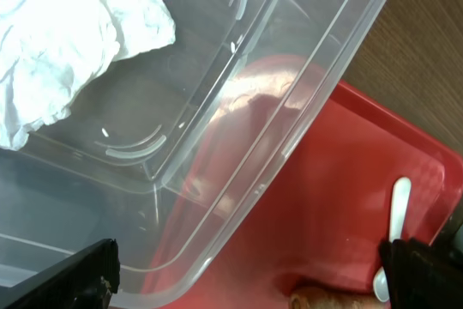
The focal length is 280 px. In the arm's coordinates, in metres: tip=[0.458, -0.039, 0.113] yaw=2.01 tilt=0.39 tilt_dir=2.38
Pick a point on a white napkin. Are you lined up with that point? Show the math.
White napkin: pixel (53, 41)
Spot straight below the gripper: (237, 226)
Error right in the picture ≈ -0.068 m
Error up in the picture ≈ 0.071 m
Picture right, in the arm's axes = (cos(yaw), sin(yaw)) = (cos(2.01), sin(2.01)) = (-0.425, 0.905)
Picture up, in the arm's axes = (-sin(yaw), cos(yaw)) = (-0.905, -0.425)
Move = error right × picture right + error up × picture up = -0.068 × (-0.425, 0.905) + 0.071 × (-0.905, -0.425) = (-0.035, -0.092) m
Goal = tip + move = (0.458, -0.039) + (-0.035, -0.092) = (0.423, -0.131) m
Distance to move = √((-0.035)² + (-0.092)²) = 0.098 m
Lined up (within 0.02 m)? 0.098 ≥ 0.02, so no
